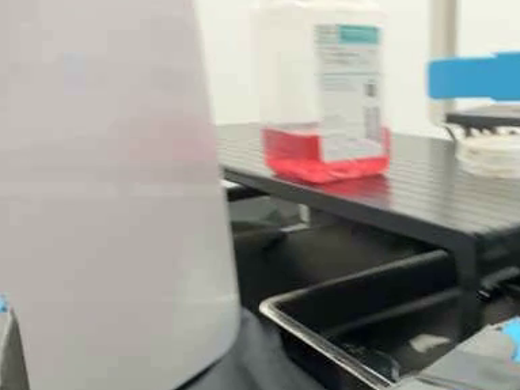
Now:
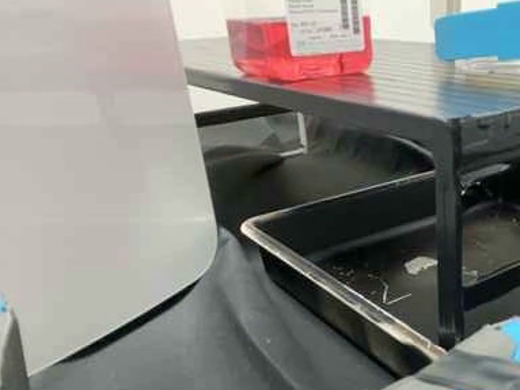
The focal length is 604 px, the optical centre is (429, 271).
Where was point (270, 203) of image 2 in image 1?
[284, 281]
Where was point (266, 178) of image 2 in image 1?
[274, 255]
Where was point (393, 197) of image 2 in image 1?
[398, 278]
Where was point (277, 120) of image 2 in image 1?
[282, 199]
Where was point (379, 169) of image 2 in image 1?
[377, 244]
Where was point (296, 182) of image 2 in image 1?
[303, 259]
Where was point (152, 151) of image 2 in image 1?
[190, 241]
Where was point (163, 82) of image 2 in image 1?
[204, 181]
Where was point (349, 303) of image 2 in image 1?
[369, 383]
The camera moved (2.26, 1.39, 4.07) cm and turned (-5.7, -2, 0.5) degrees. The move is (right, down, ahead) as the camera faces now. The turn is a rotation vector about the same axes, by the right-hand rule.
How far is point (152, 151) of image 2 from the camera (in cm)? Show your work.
In image 1: (190, 241)
Lens distortion: small
Without the rotation = (190, 241) rotated by (5.7, 2, -0.5) degrees = (211, 183)
Shift in x = 211 - 152 = 59 px
Pixels from centre = 211 - 429 = -218 px
Depth = (focal length * move right - pixels from centre * move ahead) / shift = (604 * 2.26 - (-218) * 4.07) / 59 = (1365.04 - (-887.26)) / 59 = 2252.3 / 59 = 38.2 cm
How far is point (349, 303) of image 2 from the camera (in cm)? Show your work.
In image 1: (369, 383)
Lens distortion: small
Without the rotation = (369, 383) rotated by (5.7, 2, -0.5) degrees = (392, 322)
Shift in x = 392 - 349 = 43 px
Pixels from centre = 392 - 429 = -37 px
Depth = (focal length * move right - pixels from centre * move ahead) / shift = (604 * 2.26 - (-37) * 4.07) / 43 = (1365.04 - (-150.59)) / 43 = 1515.63 / 43 = 35.2 cm
